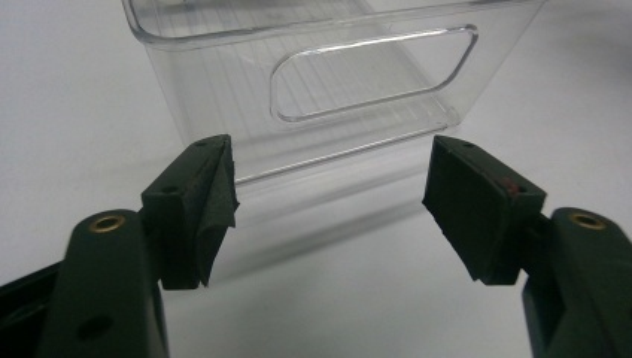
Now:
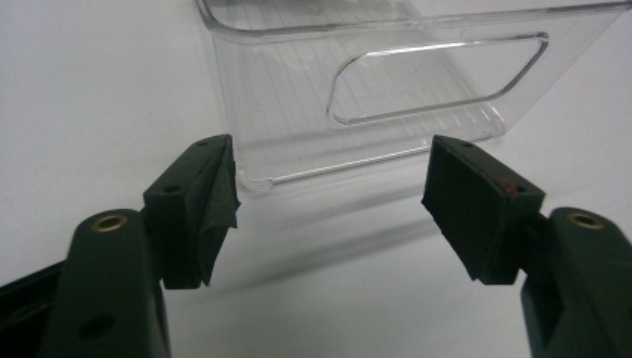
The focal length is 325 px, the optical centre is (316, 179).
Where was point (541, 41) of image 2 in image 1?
[471, 32]
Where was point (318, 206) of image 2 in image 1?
[278, 204]
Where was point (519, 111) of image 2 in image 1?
[468, 100]
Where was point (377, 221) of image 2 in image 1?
[337, 214]
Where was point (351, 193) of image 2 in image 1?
[310, 189]
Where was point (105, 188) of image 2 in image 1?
[67, 200]
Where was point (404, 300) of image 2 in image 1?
[363, 287]
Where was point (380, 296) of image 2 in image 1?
[340, 285]
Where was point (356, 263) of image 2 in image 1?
[316, 255]
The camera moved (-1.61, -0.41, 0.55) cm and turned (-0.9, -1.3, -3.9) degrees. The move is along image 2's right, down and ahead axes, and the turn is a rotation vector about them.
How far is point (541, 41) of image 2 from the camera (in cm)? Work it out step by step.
In image 1: (471, 32)
Lens distortion: small
Corrected for the turn = (471, 32) rotated by (0.9, 1.3, 3.9) degrees = (491, 35)
Disparity in x = 491 - 541 = -50 px
Pixels from centre = 491 - 316 = 175 px
Depth = (focal length * move right - pixels from centre * move ahead) / disparity = (325 * (-1.61) - 175 * 0.55) / (-50) = (-523.25 - 96.25) / (-50) = -619.5 / (-50) = 12.4 cm
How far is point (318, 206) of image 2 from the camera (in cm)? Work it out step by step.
In image 1: (278, 204)
Lens distortion: small
Corrected for the turn = (278, 204) rotated by (0.9, 1.3, 3.9) degrees = (284, 196)
Disparity in x = 284 - 318 = -34 px
Pixels from centre = 284 - 316 = -32 px
Depth = (focal length * move right - pixels from centre * move ahead) / disparity = (325 * (-1.61) - (-32) * 0.55) / (-34) = (-523.25 - (-17.6)) / (-34) = -505.65 / (-34) = 14.9 cm
